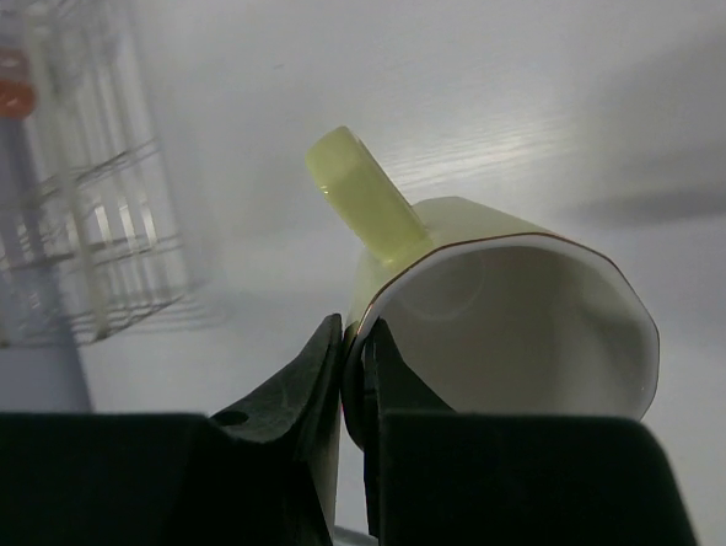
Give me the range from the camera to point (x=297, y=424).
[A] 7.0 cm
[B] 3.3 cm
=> A
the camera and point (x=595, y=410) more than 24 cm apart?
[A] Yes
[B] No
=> B
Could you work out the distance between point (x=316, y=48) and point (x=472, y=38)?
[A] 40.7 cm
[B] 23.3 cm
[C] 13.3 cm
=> C
